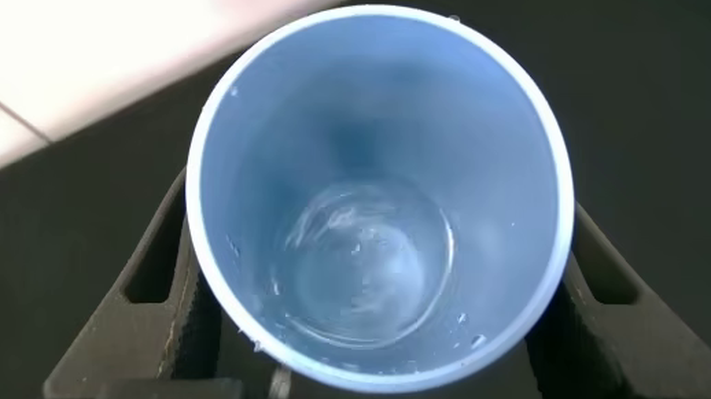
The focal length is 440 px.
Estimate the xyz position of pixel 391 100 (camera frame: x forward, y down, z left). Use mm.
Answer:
(110, -24, -9)

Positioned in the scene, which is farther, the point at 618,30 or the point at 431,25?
the point at 618,30

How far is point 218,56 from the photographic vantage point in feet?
1.40

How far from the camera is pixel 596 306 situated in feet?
0.27

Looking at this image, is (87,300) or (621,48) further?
(621,48)

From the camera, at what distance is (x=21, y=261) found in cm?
35.3

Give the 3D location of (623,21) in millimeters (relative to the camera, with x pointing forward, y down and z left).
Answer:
(449, -175, -262)

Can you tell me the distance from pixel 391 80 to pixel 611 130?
0.37 meters

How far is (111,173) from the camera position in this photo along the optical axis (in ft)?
1.24

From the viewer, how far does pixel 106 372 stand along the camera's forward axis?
0.07m

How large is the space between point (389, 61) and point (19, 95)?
391 mm

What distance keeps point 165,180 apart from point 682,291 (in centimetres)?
42.7

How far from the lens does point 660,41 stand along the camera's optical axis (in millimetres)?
441

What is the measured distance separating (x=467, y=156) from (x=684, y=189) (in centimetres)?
37.1

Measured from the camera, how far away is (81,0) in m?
0.32

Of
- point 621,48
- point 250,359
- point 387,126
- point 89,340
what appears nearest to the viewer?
point 89,340

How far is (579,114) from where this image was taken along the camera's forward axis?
1.351 ft

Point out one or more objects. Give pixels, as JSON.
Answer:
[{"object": "little water", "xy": [364, 266]}]
